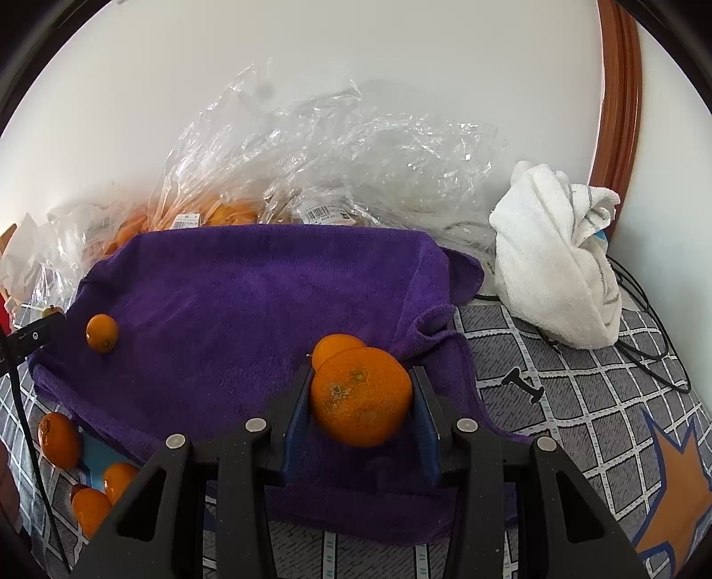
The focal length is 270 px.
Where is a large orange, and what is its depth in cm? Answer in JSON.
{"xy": [360, 396], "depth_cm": 9.2}
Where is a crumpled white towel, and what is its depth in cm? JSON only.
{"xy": [556, 263], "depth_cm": 16.1}
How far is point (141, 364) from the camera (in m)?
0.15
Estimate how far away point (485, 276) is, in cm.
23.2
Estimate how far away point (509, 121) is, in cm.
28.8
